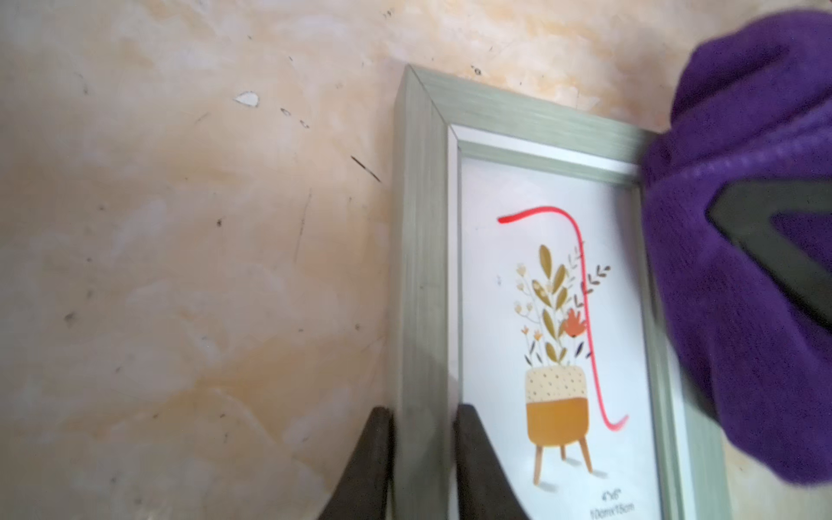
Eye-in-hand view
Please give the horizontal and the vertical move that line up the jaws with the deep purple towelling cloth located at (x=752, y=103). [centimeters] Right: 10.8 centimetres, up: 8.7 centimetres
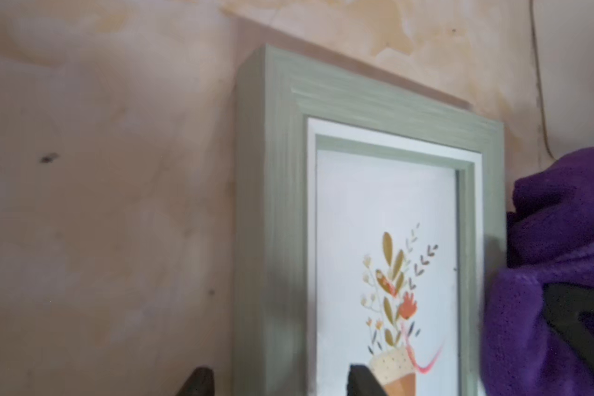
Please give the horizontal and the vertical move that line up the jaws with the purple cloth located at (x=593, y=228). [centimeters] Right: 14.8 centimetres, up: 1.3 centimetres
